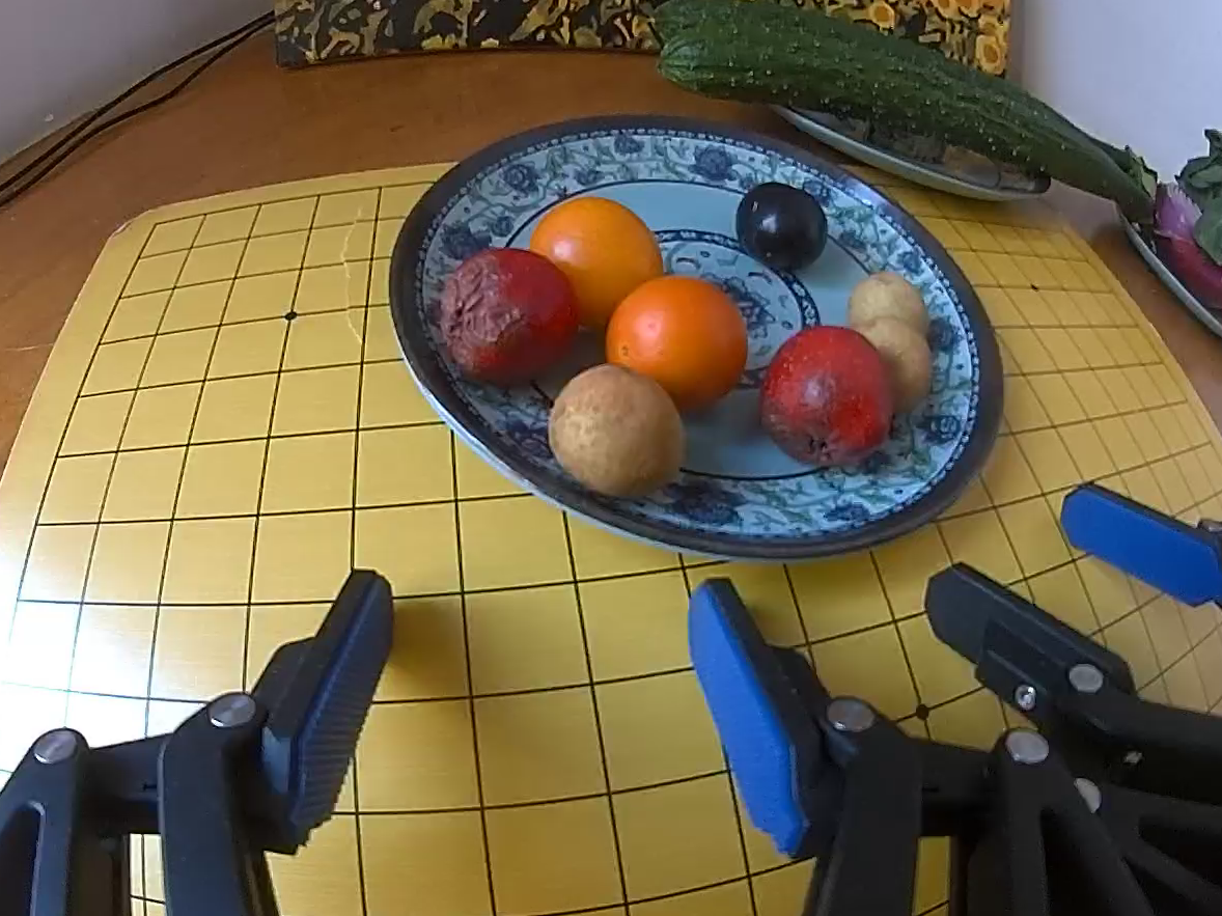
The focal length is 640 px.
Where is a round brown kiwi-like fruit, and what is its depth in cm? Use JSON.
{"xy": [617, 434], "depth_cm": 11.5}
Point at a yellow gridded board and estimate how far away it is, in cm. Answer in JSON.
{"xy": [537, 875], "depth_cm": 9.3}
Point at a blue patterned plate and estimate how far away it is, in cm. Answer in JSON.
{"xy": [739, 500], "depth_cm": 13.1}
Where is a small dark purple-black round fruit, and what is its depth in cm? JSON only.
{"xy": [779, 223], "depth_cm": 17.1}
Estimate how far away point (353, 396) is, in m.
0.159
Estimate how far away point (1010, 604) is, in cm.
9.4
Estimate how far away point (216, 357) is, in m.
0.168
